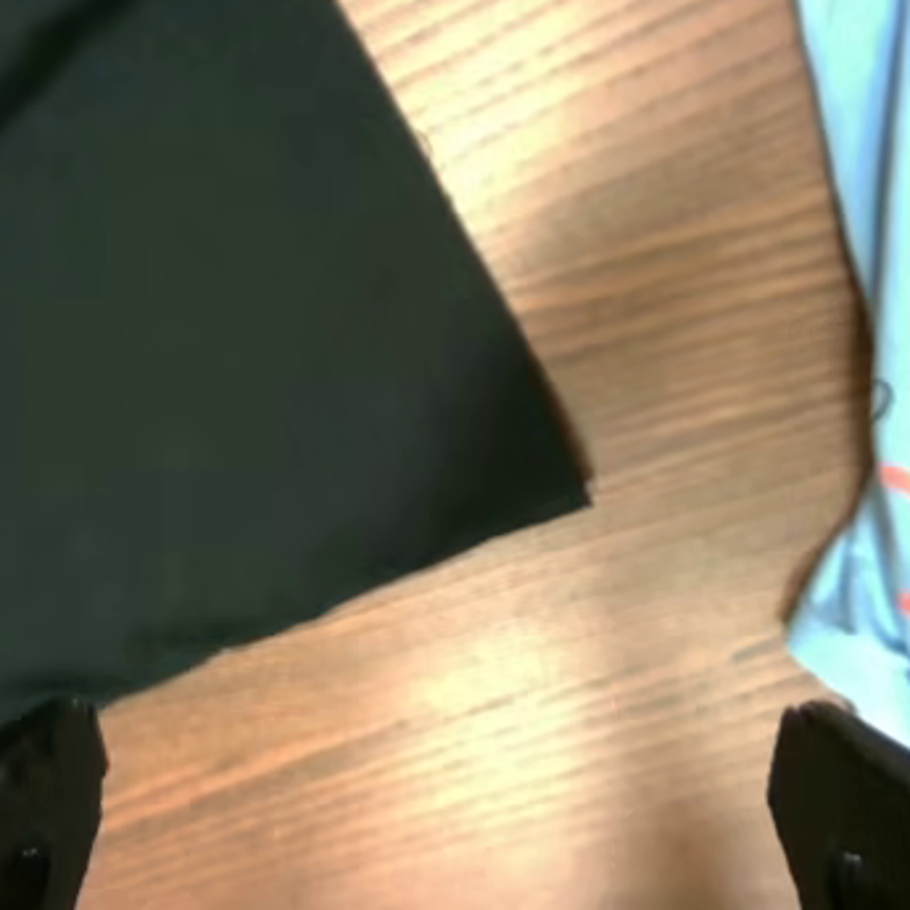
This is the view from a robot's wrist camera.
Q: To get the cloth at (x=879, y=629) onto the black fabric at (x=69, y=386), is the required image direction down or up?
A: up
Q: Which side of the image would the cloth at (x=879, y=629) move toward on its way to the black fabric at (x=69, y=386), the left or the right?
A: left
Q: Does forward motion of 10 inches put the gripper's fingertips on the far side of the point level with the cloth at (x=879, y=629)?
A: yep
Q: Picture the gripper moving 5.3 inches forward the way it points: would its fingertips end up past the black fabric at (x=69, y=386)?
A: nope
